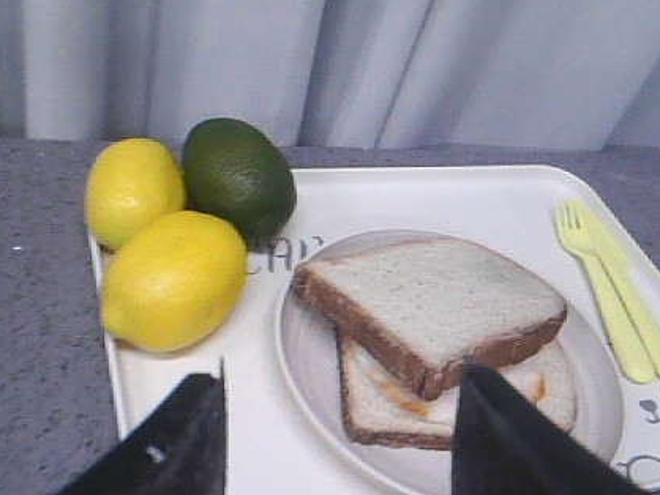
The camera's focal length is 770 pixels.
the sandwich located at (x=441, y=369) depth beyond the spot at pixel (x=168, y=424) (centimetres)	27
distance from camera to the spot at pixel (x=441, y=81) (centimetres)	58
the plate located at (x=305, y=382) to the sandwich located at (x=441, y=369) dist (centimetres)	8
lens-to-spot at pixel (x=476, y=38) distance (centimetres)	57
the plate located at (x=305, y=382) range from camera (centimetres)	42
